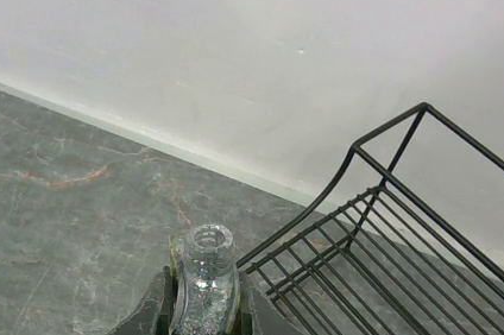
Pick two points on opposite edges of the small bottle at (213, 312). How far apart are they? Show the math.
Real size ≈ 1.6 cm
Edges: (174, 312), (237, 312)
Size in the image = 237 − 174 = 63 px
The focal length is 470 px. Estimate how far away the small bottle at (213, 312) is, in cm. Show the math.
Distance from the camera = focal length × real size ÷ size in the image = 470 × 1.6 ÷ 63 = 11.9 cm
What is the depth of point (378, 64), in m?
0.451
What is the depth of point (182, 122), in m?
0.631
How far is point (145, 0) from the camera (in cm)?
50.4
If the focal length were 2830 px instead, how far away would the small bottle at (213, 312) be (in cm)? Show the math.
Distance from the camera = focal length × real size ÷ size in the image = 2830 × 1.6 ÷ 63 = 71.9 cm
